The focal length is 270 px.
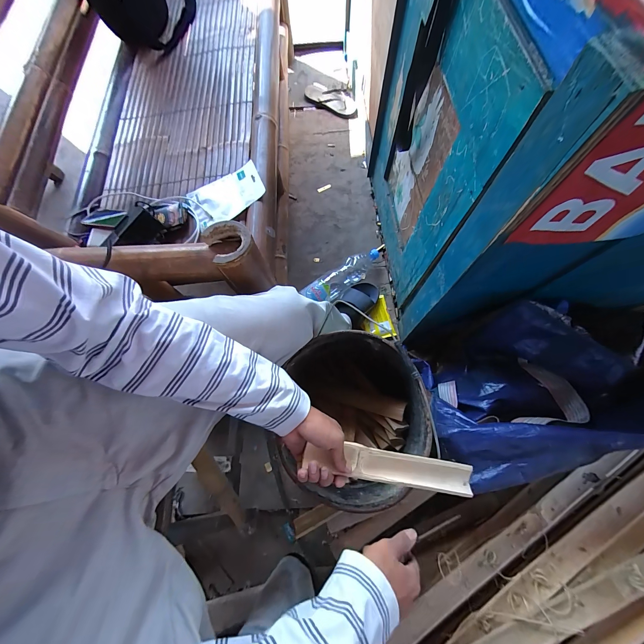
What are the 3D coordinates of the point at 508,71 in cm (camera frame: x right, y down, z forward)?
(22.3, -29.9, 32.7)

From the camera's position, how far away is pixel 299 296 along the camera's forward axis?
46.2cm

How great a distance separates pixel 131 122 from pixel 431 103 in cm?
86.4

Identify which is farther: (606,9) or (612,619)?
(612,619)

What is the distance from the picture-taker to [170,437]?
1.219 feet

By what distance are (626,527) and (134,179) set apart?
54.08 inches

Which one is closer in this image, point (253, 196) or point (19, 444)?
point (19, 444)

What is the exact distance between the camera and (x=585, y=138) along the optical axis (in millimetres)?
239

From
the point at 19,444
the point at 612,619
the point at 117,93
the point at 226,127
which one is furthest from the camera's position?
the point at 117,93

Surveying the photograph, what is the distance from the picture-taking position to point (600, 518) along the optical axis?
0.532 meters

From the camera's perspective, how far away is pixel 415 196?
69.1 cm

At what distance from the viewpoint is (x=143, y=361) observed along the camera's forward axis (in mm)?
311

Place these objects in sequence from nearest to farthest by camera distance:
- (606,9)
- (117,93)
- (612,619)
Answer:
(606,9), (612,619), (117,93)

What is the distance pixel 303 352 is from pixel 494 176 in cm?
41.1

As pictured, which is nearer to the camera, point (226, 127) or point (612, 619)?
point (612, 619)

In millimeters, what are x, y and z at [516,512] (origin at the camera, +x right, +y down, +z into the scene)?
(381, 374, 536)

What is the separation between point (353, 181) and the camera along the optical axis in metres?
1.106

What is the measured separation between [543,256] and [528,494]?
482 millimetres

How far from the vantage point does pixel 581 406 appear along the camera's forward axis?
20.70 inches

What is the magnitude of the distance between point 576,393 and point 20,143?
4.114ft

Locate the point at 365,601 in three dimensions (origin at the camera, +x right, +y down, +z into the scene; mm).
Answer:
(46, 301, 295)

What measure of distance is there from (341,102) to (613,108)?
4.278 feet

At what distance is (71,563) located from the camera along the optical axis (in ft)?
0.925
